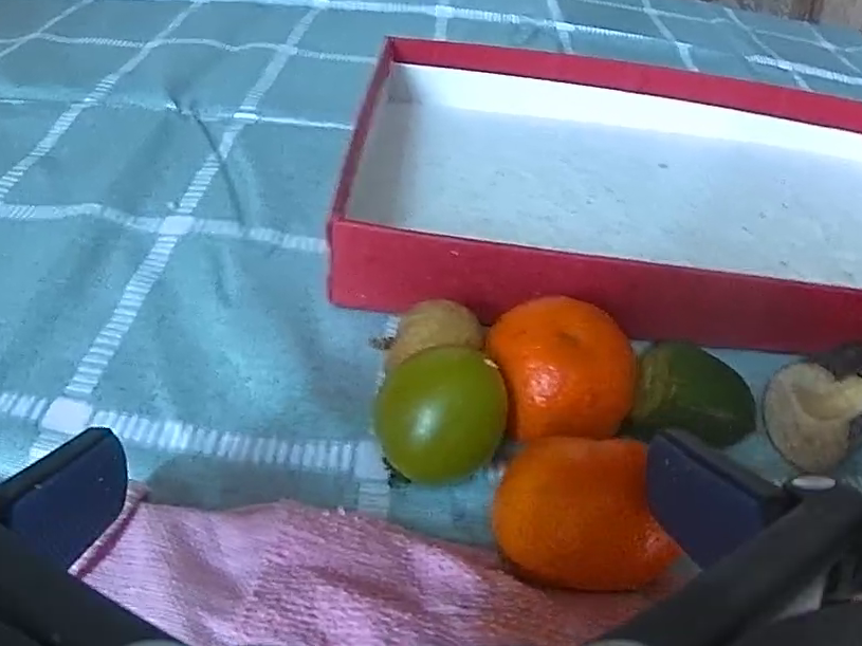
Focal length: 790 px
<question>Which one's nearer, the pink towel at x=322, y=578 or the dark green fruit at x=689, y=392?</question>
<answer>pink towel</answer>
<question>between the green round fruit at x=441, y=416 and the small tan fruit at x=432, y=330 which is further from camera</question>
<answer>small tan fruit</answer>
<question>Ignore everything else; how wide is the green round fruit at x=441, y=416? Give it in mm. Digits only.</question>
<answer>33</answer>
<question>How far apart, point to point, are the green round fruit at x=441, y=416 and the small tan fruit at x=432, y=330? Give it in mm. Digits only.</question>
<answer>36</answer>
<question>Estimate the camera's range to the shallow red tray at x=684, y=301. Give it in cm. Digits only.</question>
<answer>24.0</answer>
